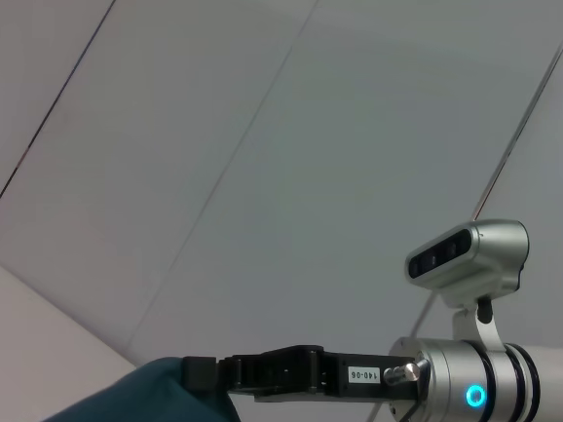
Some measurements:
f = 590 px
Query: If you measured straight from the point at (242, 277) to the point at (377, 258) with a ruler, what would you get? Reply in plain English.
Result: Roughly 0.212 m in a straight line.
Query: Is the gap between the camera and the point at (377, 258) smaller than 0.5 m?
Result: nope
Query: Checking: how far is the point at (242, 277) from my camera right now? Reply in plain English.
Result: The depth is 0.909 m.
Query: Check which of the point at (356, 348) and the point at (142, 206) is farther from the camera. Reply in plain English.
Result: The point at (142, 206) is the more distant one.
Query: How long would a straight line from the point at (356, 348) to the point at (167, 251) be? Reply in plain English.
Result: 0.353 m
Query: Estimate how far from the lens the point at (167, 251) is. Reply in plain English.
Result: 0.972 m.
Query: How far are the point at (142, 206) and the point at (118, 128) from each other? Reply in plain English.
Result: They're about 0.163 m apart.
